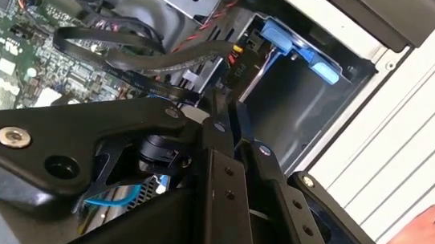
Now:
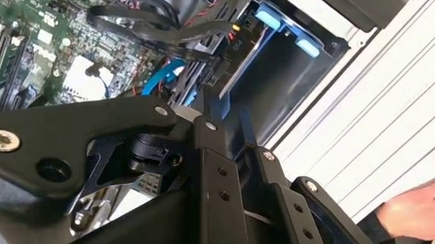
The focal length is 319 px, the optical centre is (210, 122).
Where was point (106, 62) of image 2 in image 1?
[79, 94]
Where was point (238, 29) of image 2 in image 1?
[241, 50]
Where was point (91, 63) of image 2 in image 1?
[60, 96]
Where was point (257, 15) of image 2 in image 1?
[263, 34]
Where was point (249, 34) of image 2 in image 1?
[253, 57]
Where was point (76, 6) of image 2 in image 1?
[44, 32]
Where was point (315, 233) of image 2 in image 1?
on the gripper
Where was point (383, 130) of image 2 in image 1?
[386, 161]
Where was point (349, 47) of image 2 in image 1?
[376, 71]
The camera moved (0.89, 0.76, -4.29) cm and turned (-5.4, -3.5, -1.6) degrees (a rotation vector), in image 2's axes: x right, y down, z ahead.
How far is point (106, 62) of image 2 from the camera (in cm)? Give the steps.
Same point in image 1: (79, 94)
Lens distortion: small
With the camera's turn undone = (79, 94) rotated by (5.4, 3.5, 1.6) degrees = (101, 61)
Shift in x = 101 - 106 = -5 px, too small to triangulate
Estimated depth ≈ 35.6 cm
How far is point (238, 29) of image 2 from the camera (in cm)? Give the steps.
Same point in image 1: (241, 50)
Lens distortion: small
With the camera's turn undone = (241, 50) rotated by (5.4, 3.5, 1.6) degrees = (264, 18)
Shift in x = 264 - 238 = 26 px
Pixels from centre = 264 - 210 = 54 px
Depth = (focal length * move right - pixels from centre * move ahead) / shift = (319 * 0.89 - 54 * (-4.29)) / 26 = (283.91 - (-231.66)) / 26 = 515.57 / 26 = 19.8 cm
